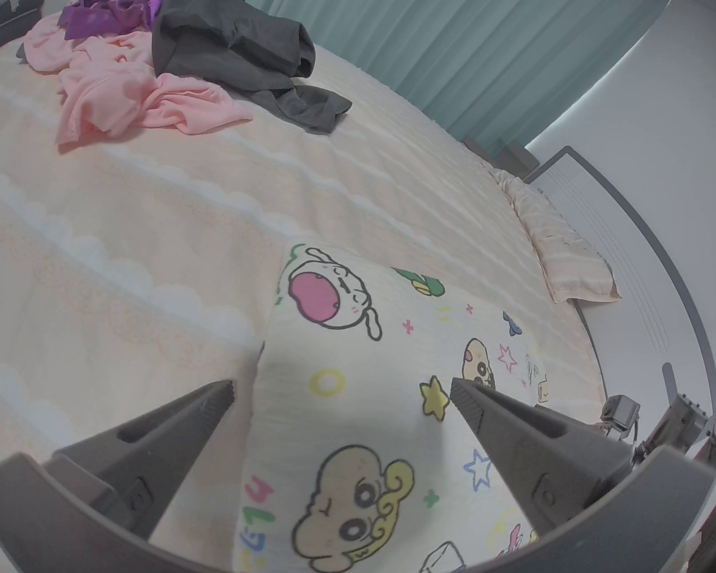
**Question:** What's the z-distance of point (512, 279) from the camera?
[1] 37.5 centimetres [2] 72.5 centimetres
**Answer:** 1

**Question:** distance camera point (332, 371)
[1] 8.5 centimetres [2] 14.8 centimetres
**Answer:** 1

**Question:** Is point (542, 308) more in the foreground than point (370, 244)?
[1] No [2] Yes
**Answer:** 1

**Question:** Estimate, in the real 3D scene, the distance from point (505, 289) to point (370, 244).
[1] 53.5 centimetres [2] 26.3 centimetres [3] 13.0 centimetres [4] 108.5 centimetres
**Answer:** 2

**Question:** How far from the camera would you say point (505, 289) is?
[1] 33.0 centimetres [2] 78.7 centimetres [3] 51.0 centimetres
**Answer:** 1

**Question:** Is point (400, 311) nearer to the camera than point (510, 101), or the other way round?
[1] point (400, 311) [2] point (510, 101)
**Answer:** 1

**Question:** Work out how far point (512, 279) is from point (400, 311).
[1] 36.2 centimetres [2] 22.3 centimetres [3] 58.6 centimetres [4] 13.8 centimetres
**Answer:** 1

